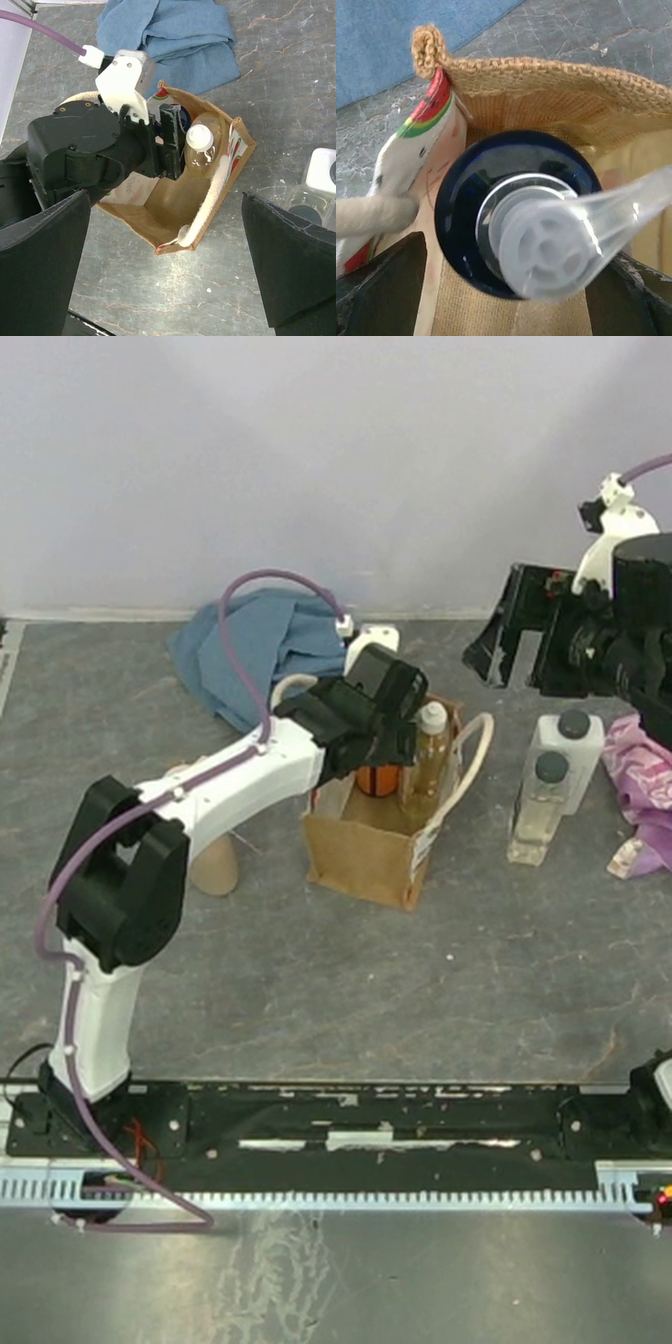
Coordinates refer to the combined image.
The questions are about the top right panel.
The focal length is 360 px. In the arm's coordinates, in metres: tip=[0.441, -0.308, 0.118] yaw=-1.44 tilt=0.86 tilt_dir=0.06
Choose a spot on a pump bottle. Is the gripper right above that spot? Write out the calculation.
Pump bottle: at (516, 212)
Spot straight below the gripper: (501, 239)
Gap right in the picture ≈ -0.002 m
Gap up in the picture ≈ 0.016 m
Picture right, in the arm's axes = (cos(yaw), sin(yaw)) = (cos(-1.44), sin(-1.44)) = (0.130, -0.991)
Picture up, in the arm's axes = (-sin(yaw), cos(yaw)) = (0.991, 0.130)
Move = gap right × picture right + gap up × picture up = -0.002 × (0.130, -0.991) + 0.016 × (0.991, 0.130) = (0.016, 0.004) m
Goal = tip + move = (0.441, -0.308) + (0.016, 0.004) = (0.457, -0.304) m
Length of the move = √(0.016² + 0.004²) = 0.016 m
Lined up (within 0.02 m)? 0.016 < 0.02, so yes
